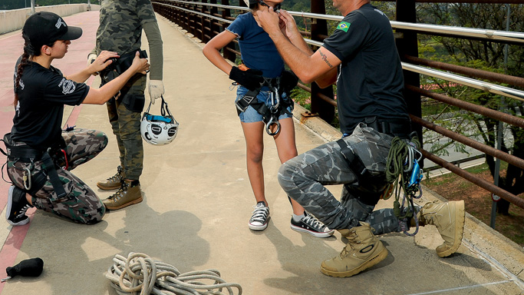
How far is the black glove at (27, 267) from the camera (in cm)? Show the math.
Endpoints: (5, 269), (43, 268)
Real span ~ 21.3 cm
Apparent span = sqrt((43 - 5)**2 + (269 - 268)**2) = 38 px
Focal length ~ 540 px
Depth = focal length * real span / apparent span = 540 * 21.3 / 38 = 302.7 cm
